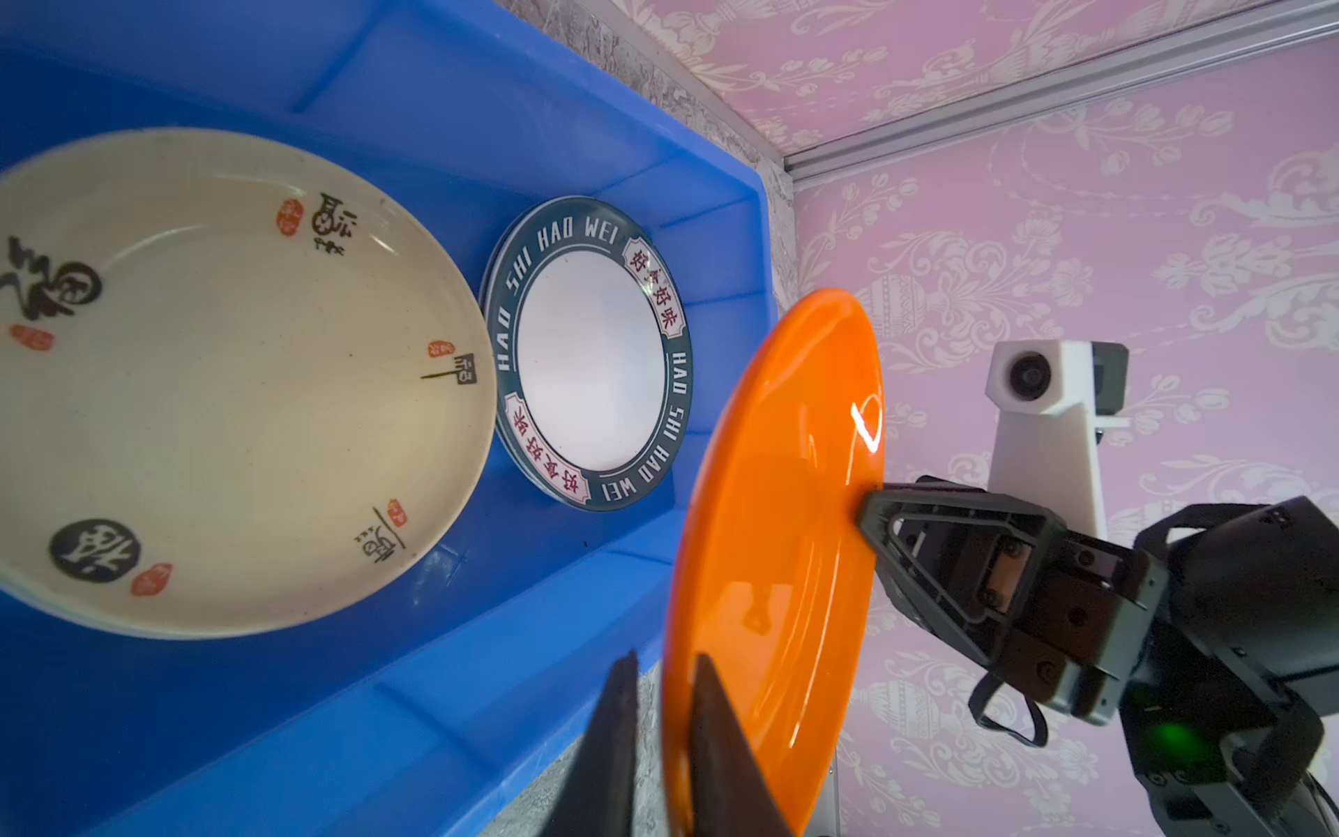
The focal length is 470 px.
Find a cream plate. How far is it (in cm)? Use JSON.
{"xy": [248, 376], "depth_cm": 16.3}
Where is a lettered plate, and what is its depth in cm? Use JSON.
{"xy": [583, 306], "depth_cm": 29.6}
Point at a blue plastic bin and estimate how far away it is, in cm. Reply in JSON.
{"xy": [383, 719], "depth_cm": 17.8}
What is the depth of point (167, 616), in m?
0.137
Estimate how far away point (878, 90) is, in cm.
53.4
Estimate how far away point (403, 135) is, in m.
0.199
